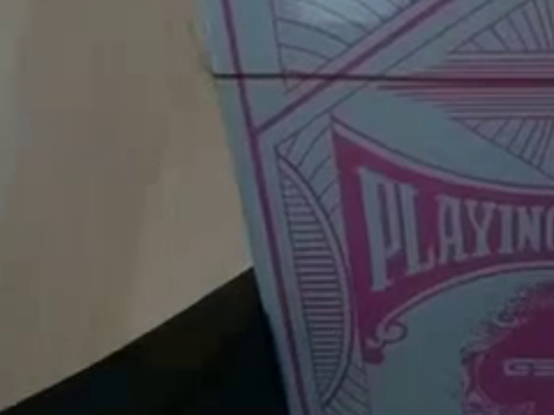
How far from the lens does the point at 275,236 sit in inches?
3.10

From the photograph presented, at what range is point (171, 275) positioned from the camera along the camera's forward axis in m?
0.18

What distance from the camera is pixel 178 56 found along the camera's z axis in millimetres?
181

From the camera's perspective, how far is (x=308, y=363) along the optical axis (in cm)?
8.7

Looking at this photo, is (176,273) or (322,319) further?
(176,273)

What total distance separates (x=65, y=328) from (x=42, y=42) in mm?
68

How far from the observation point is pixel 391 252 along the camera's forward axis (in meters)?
0.07

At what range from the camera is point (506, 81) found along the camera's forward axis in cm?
6.2

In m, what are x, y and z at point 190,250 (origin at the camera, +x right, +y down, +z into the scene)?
(-0.018, 0.009, 0.180)

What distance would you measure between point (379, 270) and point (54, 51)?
0.14m

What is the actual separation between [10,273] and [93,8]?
65 mm

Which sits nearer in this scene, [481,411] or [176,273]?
[481,411]

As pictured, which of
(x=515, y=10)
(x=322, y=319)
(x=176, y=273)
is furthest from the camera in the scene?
(x=176, y=273)

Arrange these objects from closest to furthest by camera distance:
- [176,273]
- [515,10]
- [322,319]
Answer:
1. [515,10]
2. [322,319]
3. [176,273]

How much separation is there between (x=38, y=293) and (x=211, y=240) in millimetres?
44

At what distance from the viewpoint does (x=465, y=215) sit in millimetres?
71

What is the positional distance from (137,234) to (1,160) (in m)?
0.04

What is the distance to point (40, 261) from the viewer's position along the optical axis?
193 mm

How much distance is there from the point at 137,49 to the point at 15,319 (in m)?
0.07

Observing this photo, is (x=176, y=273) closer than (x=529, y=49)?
No

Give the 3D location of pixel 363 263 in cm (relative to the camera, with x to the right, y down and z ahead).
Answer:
(0.9, 0.6, 7.7)

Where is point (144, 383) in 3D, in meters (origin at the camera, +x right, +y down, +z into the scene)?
(-0.011, 0.016, 0.073)

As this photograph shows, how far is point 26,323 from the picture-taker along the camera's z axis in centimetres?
19.4
